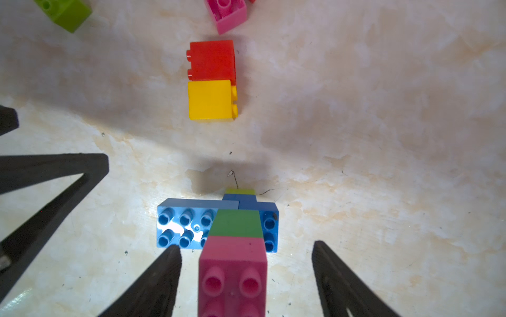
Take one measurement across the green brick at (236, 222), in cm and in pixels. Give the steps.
Physical size ≈ 3.1 cm
Edges: (213, 222), (261, 224)
Size in the image = √((261 − 213)² + (224 − 222)²) = 48 px
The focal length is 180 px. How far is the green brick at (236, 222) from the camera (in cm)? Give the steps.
Distance from the camera = focal length × physical size ÷ size in the image = 180 × 3.1 ÷ 48 = 11.6 cm
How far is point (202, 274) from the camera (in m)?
0.08
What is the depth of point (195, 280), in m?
0.20
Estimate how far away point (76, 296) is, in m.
0.20
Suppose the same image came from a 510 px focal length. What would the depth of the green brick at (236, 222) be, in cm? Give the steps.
Distance from the camera = focal length × physical size ÷ size in the image = 510 × 3.1 ÷ 48 = 32.9 cm
